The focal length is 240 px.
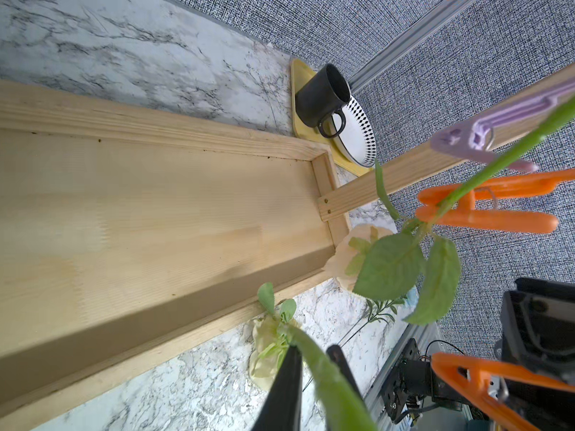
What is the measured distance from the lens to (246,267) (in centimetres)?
35.2

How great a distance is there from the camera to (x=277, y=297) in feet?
1.048

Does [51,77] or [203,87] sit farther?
[203,87]

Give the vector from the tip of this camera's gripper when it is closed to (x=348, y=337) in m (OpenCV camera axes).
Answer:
(0.112, 0.172, 0.364)

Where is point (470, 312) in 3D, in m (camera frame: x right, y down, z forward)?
(0.557, 0.277, 0.676)

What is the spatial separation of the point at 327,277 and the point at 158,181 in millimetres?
272

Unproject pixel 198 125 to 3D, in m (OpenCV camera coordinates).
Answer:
(-0.106, -0.102, 0.307)

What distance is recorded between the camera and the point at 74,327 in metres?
0.228

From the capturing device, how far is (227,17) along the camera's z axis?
1.536ft

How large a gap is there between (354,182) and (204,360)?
33.3 centimetres

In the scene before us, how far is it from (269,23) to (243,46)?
0.096 m

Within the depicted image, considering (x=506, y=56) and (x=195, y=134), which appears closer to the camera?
(x=195, y=134)

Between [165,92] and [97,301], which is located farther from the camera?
[165,92]

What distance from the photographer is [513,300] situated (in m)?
0.120

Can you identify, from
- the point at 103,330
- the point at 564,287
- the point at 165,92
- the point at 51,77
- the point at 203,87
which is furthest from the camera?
the point at 203,87

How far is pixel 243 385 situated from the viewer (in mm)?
309

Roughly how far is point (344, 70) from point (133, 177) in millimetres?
683

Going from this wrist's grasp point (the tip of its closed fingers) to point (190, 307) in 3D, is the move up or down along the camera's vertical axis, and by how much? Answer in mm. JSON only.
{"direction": "down", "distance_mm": 49}

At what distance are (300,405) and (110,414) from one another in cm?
25.0

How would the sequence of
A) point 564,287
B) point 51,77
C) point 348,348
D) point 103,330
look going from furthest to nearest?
point 348,348 > point 51,77 > point 103,330 > point 564,287

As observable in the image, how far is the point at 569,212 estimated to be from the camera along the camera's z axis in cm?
50.1

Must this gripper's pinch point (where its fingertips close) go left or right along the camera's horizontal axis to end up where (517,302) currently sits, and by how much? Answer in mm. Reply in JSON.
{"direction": "right", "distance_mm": 115}

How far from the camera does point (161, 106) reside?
1.100 feet

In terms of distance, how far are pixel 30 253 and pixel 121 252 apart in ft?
0.200

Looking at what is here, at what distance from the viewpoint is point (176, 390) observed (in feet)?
0.865

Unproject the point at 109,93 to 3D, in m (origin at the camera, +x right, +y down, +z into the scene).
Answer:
(-0.202, -0.130, 0.299)

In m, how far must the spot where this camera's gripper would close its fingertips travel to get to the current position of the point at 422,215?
0.085
